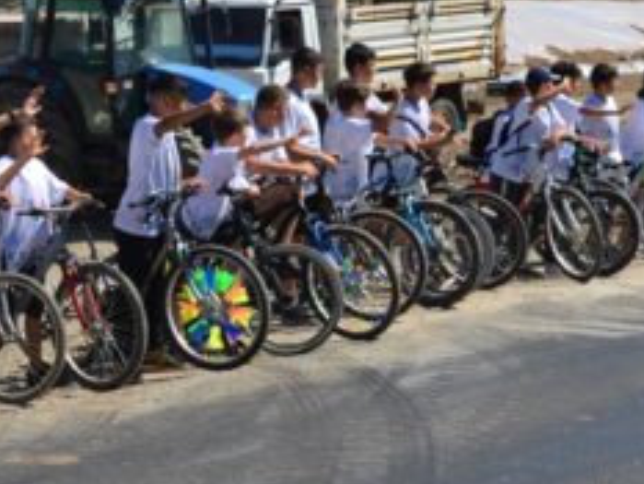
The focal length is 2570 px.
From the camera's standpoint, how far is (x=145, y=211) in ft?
51.2

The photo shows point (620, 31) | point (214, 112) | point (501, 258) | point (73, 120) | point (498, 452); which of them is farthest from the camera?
point (620, 31)

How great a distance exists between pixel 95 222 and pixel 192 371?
1072 cm

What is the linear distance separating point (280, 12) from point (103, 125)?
14.1ft

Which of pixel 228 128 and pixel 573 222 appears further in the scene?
pixel 573 222

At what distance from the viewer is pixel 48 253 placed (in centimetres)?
1468

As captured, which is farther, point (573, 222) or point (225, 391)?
point (573, 222)

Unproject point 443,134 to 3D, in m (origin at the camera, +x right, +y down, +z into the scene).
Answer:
(0.88, -0.78, 18.68)

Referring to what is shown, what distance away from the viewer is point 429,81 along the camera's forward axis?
18.9m

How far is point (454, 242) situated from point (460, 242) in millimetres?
43

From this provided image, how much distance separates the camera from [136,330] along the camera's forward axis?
1470cm

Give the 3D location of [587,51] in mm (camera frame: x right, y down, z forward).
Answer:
(5236, -3775, 50554)

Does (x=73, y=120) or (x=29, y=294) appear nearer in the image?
(x=29, y=294)

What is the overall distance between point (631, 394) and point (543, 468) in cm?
238

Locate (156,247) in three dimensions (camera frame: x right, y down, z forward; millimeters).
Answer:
(-998, 34, 15654)

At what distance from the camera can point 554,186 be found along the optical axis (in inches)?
763

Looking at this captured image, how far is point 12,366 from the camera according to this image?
613 inches

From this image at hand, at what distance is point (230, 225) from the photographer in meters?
16.2

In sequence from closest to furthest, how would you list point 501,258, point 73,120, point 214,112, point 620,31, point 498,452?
point 498,452 < point 214,112 < point 501,258 < point 73,120 < point 620,31

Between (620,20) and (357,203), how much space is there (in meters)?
38.7

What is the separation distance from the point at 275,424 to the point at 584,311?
16.2 ft

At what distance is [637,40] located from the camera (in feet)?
176

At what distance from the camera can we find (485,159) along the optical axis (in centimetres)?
1996
